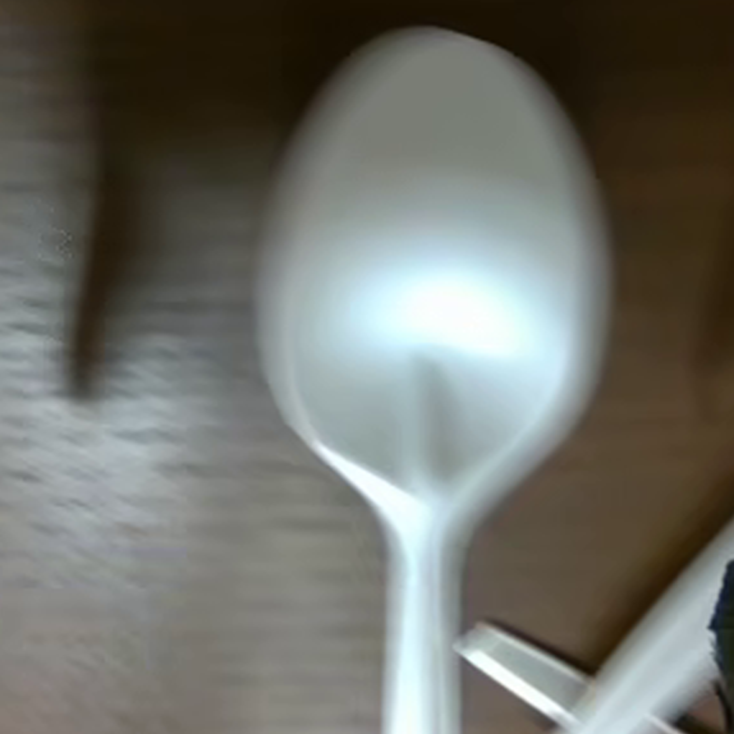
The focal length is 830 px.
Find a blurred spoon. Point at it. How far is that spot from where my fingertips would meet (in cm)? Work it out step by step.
Where the fingertips would meet: at (341, 613), depth ~ 9.5 cm
Blurred spoon: at (428, 338), depth ~ 10.6 cm
Forward = object depth - fingertip depth = 10.6 - 9.5 = 1.1 cm
Right of the fingertips ~ 1.1 cm
Down from the fingertips ~ -3.1 cm
Total distance = sqrt(forward**2 + right**2 + down**2) = sqrt(1.1**2 + 1.1**2 + (-3.1)**2) = 3.5 cm
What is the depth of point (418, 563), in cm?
12.7
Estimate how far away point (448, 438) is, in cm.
11.1
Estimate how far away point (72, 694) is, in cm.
14.0
